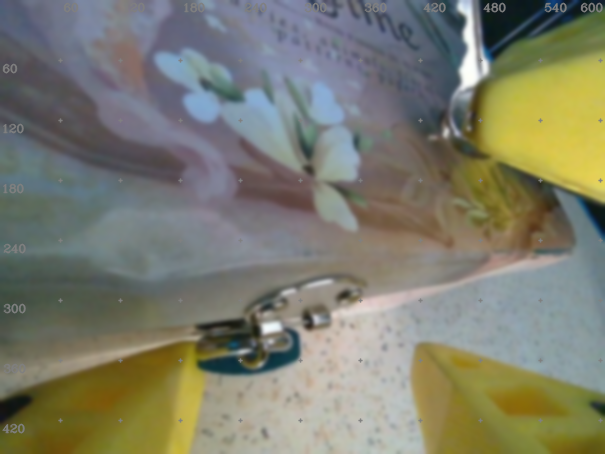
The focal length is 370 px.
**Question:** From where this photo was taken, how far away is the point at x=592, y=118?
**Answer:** 70 mm.

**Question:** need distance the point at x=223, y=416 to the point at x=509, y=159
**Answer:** Approximately 109 mm.

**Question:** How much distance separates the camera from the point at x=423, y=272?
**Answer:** The depth is 74 mm.

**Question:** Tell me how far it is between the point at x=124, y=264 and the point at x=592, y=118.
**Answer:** Just about 84 mm.

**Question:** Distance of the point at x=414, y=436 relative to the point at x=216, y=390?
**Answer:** Close to 95 mm.

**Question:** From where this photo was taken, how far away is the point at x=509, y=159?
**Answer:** About 81 mm from the camera.

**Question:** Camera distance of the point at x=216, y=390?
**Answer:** 119 mm from the camera.

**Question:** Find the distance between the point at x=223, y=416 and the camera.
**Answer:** Looks like 116 mm.

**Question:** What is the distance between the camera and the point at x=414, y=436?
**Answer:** 159 mm, roughly.

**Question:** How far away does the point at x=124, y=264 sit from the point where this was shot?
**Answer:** 35 mm from the camera.

